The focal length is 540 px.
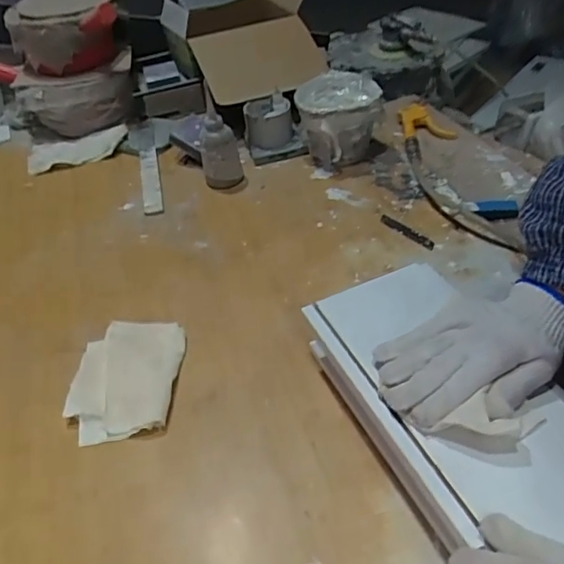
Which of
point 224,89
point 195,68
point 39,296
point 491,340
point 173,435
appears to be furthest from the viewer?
point 224,89

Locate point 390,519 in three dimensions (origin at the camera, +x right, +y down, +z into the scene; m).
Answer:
(0.094, 0.206, 0.470)

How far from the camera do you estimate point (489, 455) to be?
42.9 cm

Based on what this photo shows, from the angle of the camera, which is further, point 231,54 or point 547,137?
point 231,54

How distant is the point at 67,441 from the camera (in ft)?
1.866

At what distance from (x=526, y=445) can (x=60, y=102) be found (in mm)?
1022

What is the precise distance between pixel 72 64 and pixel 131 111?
0.143 metres

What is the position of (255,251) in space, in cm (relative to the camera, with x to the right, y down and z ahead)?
(-3.8, -4.3, 77.5)

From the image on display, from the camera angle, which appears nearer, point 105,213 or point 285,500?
point 285,500

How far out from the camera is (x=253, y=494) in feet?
1.651

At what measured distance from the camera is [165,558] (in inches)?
18.43

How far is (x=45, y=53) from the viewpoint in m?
1.050

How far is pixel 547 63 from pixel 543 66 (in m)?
0.035

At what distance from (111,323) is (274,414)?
24.1 cm

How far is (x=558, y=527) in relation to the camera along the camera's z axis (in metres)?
0.386

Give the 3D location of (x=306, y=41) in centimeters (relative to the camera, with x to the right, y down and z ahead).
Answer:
(5.9, -57.4, 129.4)

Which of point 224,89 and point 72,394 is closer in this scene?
point 72,394

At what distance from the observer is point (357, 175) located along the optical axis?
88.3 centimetres

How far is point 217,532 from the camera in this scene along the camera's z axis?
0.481 meters

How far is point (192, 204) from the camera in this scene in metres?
0.880

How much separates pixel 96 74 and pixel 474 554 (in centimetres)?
102.1

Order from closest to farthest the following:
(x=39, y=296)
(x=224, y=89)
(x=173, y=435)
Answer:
(x=173, y=435) < (x=39, y=296) < (x=224, y=89)

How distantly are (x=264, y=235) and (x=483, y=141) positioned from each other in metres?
0.412
